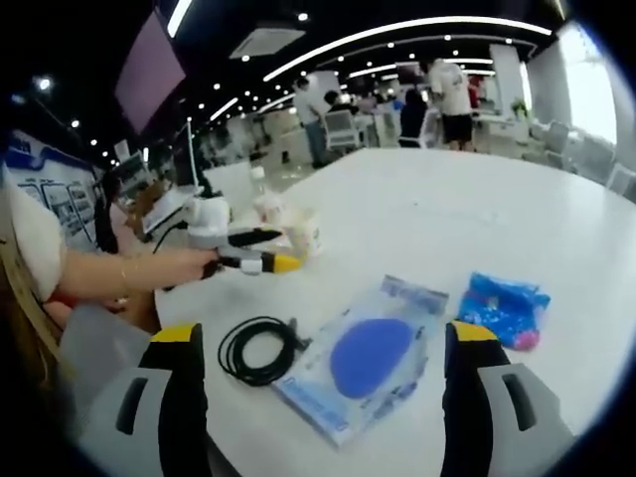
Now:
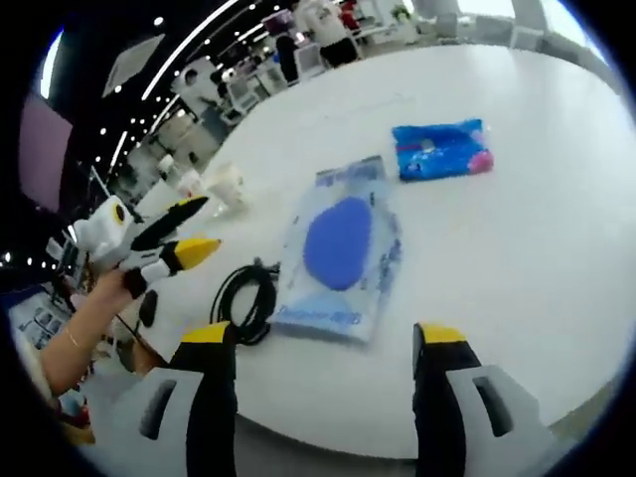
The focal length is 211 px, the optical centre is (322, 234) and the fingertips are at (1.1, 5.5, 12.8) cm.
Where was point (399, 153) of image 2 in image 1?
[465, 300]
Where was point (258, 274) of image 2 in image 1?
[286, 334]
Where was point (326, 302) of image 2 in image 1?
[328, 398]
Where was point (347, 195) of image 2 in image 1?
[400, 315]
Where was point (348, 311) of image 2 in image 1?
[341, 416]
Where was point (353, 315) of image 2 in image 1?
[342, 422]
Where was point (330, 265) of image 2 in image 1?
[349, 371]
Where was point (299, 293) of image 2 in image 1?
[312, 377]
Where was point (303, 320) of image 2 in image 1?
[301, 402]
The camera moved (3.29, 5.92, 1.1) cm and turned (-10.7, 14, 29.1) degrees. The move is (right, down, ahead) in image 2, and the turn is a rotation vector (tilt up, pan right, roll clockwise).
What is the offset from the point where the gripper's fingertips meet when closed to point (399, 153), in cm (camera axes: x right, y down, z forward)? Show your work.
Same point in image 1: (465, 300)
Lens distortion: too large to triangulate
Depth by eye ≈ 24.5 cm
Right of the camera ≈ 10.0 cm
Down from the camera ≈ -10.5 cm
From the fingertips = (right, down, depth) − fingertips = (10.0, -10.5, 24.5) − (1.1, 5.5, 12.8) = (8.9, -16.0, 11.7) cm
If I closed now, would that point be between the fingertips? no
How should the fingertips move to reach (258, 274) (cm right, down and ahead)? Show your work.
Same point in image 1: (286, 334)
Lens distortion: too large to triangulate
Depth by eye ≈ 24.7 cm
Right of the camera ≈ -7.8 cm
Down from the camera ≈ 4.9 cm
From the fingertips = (right, down, depth) − fingertips = (-7.8, 4.9, 24.7) − (1.1, 5.5, 12.8) = (-8.9, -0.6, 11.9) cm
If I closed now, would that point be between the fingertips? no
